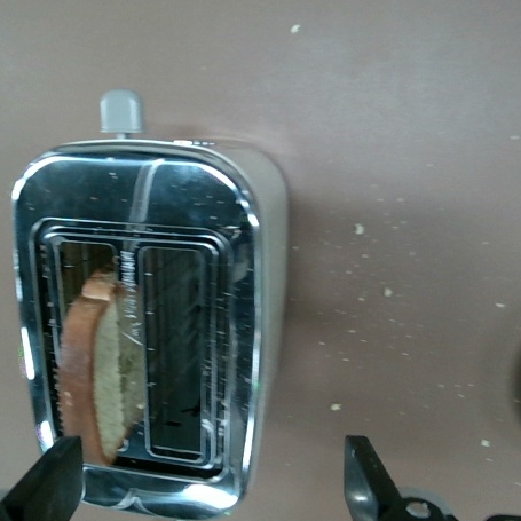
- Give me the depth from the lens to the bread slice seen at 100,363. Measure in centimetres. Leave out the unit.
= 23.5
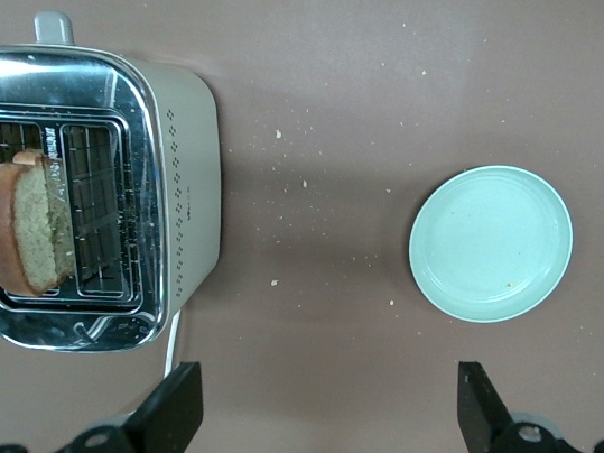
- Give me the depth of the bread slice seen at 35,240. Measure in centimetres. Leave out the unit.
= 31.6
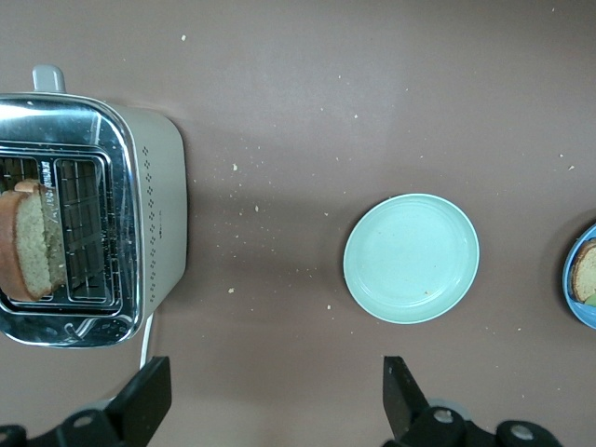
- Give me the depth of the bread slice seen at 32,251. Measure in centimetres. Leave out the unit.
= 31.5
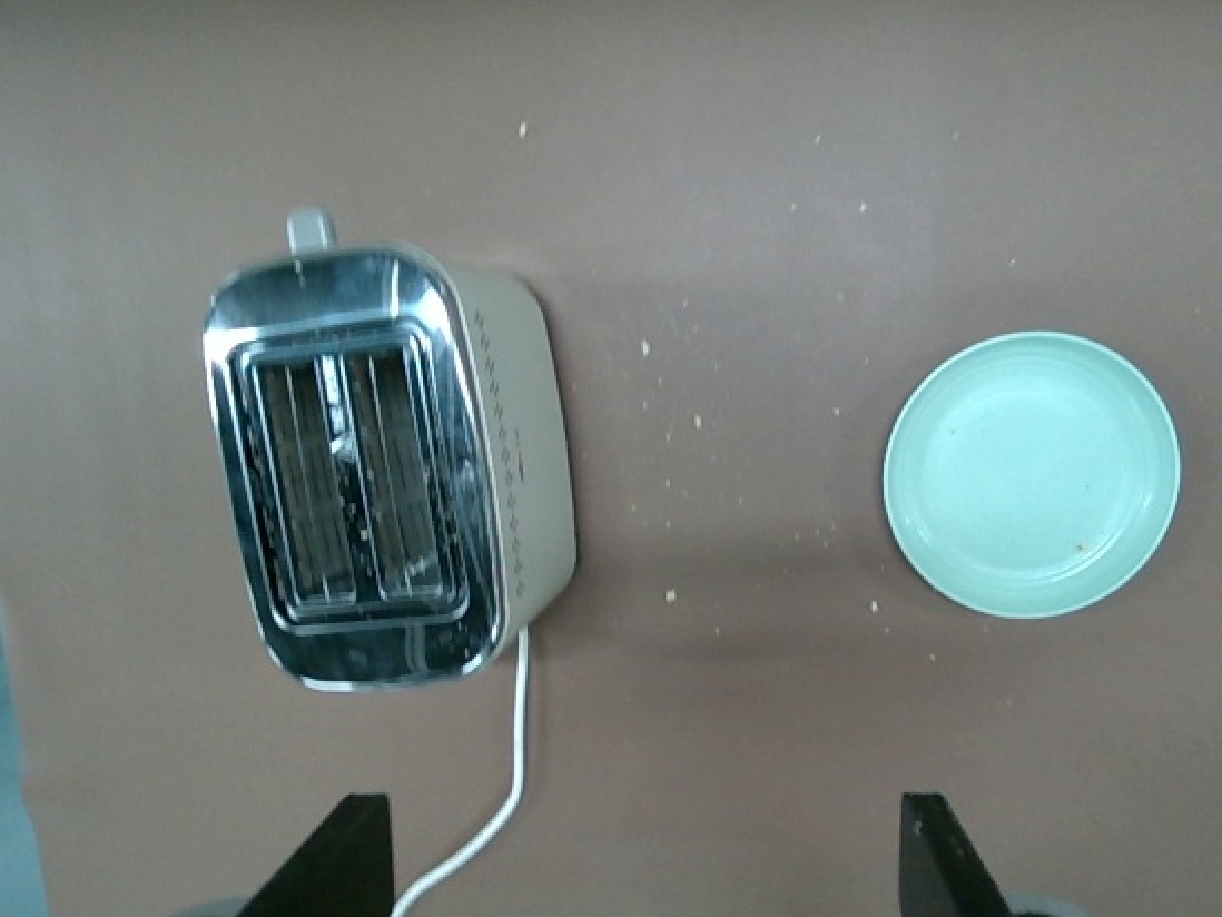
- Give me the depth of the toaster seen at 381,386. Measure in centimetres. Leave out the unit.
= 50.7
